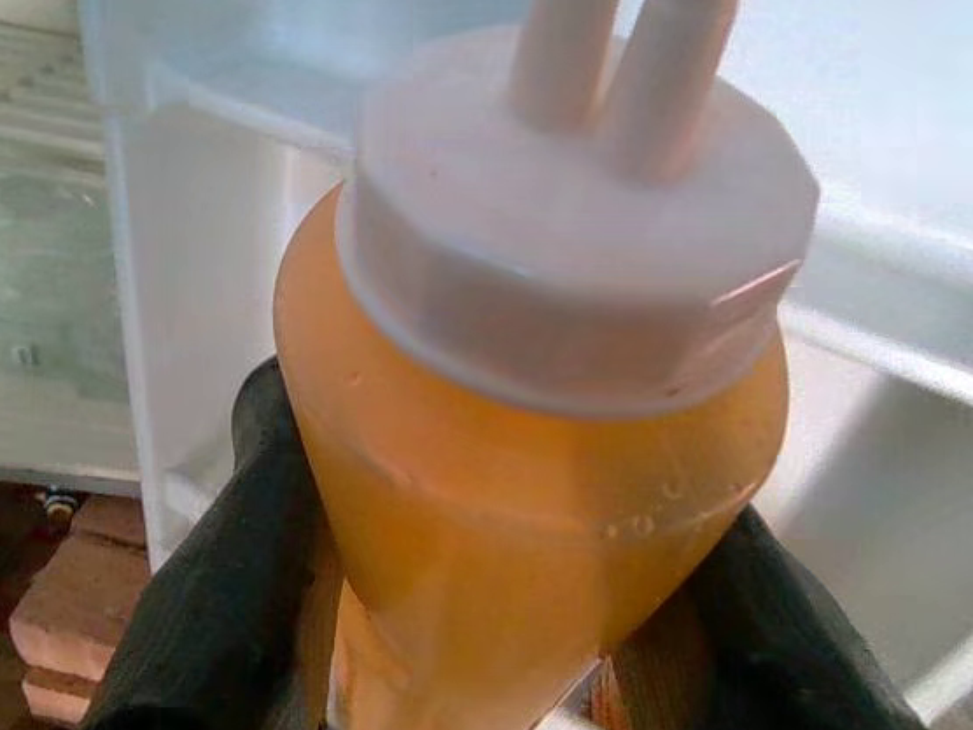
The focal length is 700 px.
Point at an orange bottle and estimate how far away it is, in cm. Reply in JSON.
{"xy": [534, 506], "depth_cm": 5.3}
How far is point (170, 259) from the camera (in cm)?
30.7
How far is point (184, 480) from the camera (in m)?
0.38
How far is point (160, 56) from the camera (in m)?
0.24
